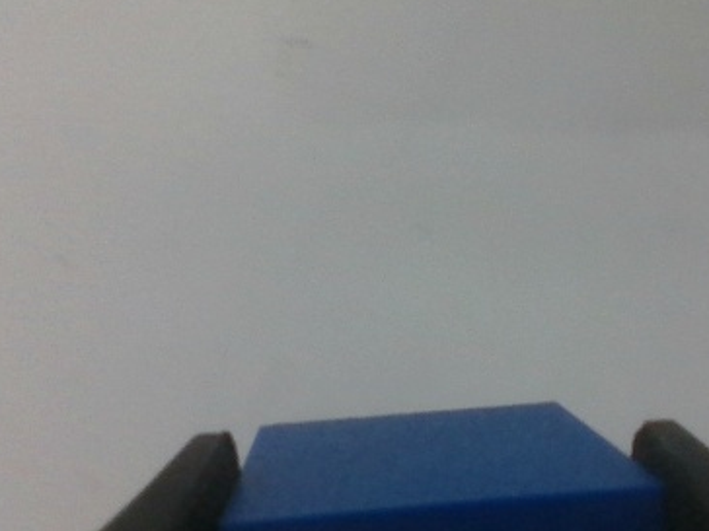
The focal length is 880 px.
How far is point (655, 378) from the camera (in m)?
0.302
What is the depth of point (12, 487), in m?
0.279
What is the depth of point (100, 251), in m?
0.288
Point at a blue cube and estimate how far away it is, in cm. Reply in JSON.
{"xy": [450, 516], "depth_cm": 10.8}
